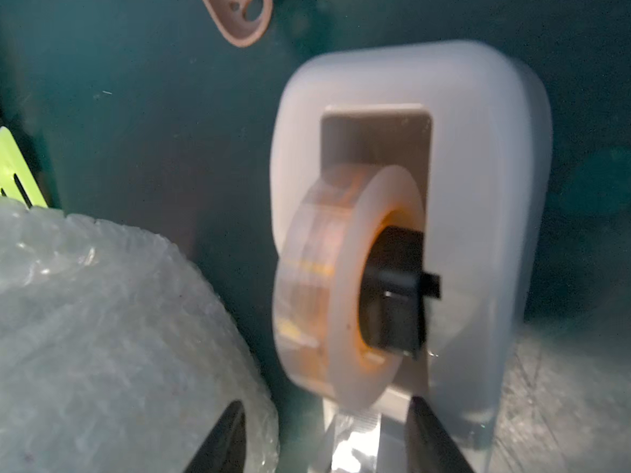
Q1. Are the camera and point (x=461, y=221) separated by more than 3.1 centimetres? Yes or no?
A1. yes

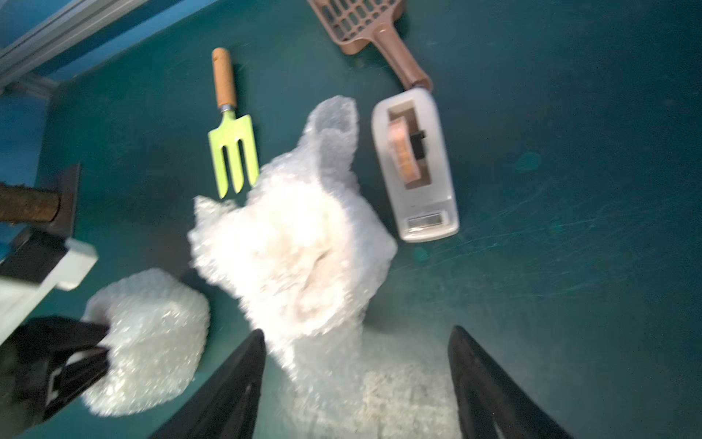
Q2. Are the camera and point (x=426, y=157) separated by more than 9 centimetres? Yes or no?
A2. yes

